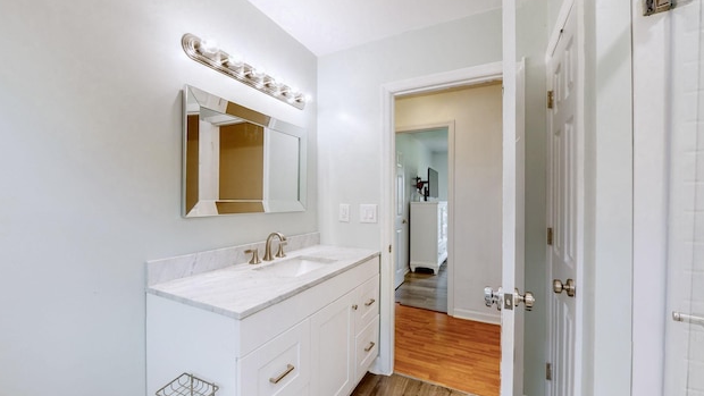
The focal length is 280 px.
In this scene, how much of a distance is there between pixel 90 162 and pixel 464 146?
9.63 feet

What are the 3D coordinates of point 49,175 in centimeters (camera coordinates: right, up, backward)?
(-99, 7, -94)

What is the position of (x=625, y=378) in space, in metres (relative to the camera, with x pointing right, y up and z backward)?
(0.73, -0.48, -0.72)

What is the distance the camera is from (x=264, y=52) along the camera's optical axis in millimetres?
1777

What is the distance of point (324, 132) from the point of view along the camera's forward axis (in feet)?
7.23

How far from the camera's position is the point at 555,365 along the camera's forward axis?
130cm

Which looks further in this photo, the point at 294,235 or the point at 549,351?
the point at 294,235

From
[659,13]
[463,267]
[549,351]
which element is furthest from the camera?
[463,267]

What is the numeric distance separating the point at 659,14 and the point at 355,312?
167cm

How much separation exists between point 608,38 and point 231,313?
1.38m

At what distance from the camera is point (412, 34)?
1.91 m

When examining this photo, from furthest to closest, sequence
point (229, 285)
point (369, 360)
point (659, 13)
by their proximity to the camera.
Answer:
1. point (369, 360)
2. point (229, 285)
3. point (659, 13)

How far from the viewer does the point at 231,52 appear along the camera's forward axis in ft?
5.15

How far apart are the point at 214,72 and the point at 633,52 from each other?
1.65 meters

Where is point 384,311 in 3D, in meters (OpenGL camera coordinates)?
(0.23, -0.81, -1.97)

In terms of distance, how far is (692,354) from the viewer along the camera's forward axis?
67 cm

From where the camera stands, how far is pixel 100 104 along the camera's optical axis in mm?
1058

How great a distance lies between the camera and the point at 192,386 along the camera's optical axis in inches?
39.4

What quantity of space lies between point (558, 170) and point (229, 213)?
1.65 metres

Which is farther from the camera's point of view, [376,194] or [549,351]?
[376,194]

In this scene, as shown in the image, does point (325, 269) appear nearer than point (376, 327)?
Yes

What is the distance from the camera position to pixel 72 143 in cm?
99

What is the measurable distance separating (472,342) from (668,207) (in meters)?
2.10
